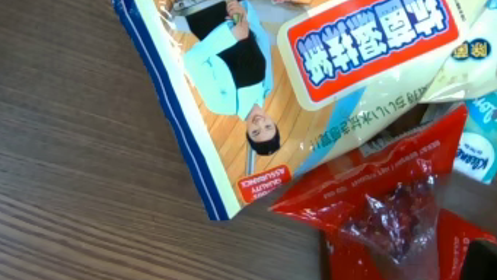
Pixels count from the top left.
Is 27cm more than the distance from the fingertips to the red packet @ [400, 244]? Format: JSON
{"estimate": true}
